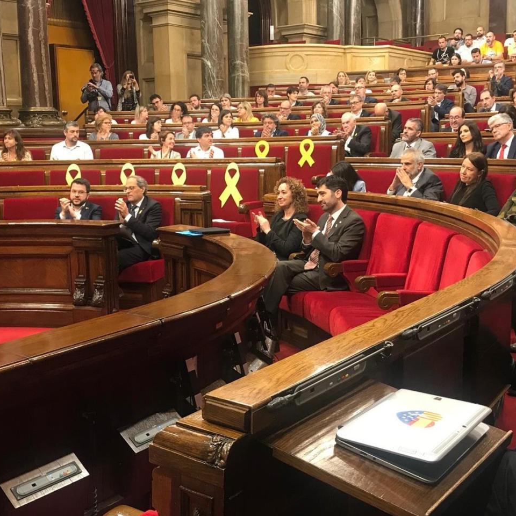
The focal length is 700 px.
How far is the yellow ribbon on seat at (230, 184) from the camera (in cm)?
557.4
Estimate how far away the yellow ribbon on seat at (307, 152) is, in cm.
626.2
